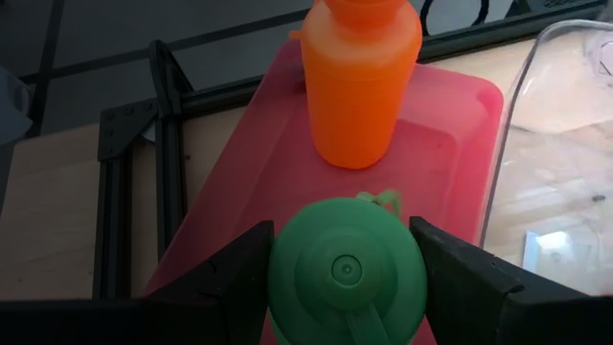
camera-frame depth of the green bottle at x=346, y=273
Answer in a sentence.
That's 3.1 inches.
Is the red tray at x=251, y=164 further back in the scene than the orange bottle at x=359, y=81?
Yes
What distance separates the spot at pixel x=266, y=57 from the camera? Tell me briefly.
About 59.8 inches.
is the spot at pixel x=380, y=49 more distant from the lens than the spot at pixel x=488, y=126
No
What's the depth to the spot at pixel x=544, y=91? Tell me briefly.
Looks like 12.3 inches.
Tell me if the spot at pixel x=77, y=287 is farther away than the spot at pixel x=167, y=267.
Yes
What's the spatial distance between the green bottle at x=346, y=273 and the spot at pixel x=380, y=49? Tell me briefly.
Just about 5.7 inches.
